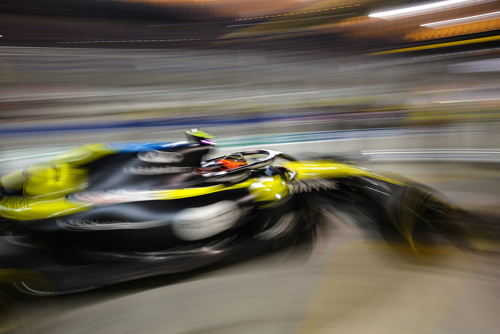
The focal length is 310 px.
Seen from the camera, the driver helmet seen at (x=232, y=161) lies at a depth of 312.9 centimeters.
